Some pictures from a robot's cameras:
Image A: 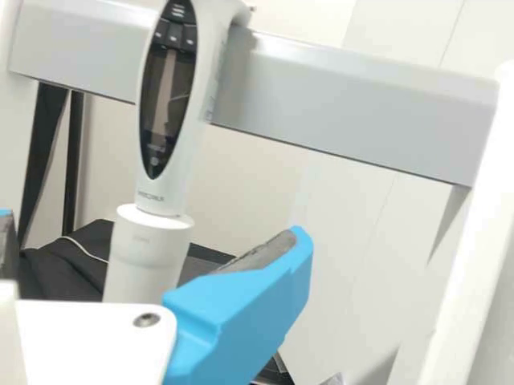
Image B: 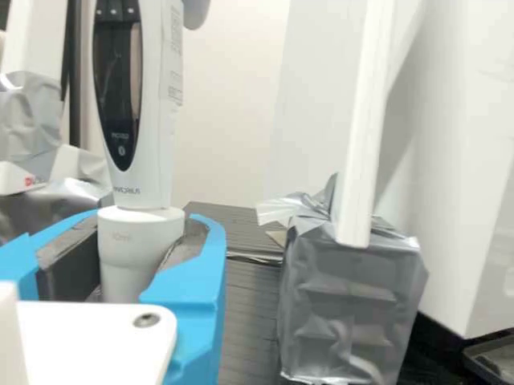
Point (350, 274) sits 25.1 cm from the camera.
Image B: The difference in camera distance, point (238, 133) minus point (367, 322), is 82.8 cm.
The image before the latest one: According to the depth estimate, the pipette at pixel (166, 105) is 15.4 cm from the camera.
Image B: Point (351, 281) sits 25.2 cm from the camera.
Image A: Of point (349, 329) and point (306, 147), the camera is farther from point (349, 329).
